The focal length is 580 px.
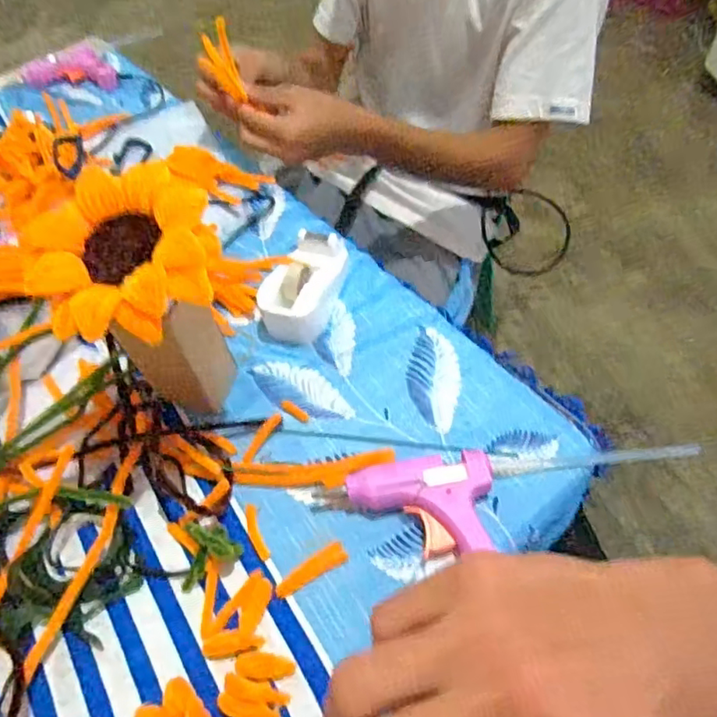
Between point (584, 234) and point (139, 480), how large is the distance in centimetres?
137.4

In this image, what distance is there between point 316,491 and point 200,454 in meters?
0.10

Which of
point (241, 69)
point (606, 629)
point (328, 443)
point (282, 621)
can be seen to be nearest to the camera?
point (606, 629)

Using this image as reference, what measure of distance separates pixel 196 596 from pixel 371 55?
0.79m

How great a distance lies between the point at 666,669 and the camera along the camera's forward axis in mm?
194

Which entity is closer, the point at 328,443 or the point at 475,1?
the point at 328,443

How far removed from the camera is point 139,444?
44.0 centimetres

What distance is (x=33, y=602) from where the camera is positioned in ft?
1.30

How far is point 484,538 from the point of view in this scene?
0.38 metres

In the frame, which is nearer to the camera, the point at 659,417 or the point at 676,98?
the point at 659,417

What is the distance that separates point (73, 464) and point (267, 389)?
0.15 metres

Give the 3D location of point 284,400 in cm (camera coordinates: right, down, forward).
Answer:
(-6.1, 3.5, 47.2)

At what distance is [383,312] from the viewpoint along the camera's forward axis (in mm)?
510

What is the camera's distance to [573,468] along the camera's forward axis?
41.7 centimetres

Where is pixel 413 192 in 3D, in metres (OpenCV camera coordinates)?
(0.083, -0.251, 0.868)

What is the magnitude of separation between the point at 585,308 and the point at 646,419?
0.30 m

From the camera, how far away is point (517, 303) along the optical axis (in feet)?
4.66

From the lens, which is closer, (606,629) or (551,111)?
(606,629)

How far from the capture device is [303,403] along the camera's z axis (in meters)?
0.47

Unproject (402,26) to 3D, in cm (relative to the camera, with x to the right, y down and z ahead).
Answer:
(6.2, -46.7, 81.1)

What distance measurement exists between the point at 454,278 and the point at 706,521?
2.251ft

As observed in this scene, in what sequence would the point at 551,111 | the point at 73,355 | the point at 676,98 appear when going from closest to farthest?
the point at 73,355
the point at 551,111
the point at 676,98

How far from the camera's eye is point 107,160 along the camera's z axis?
2.189 ft
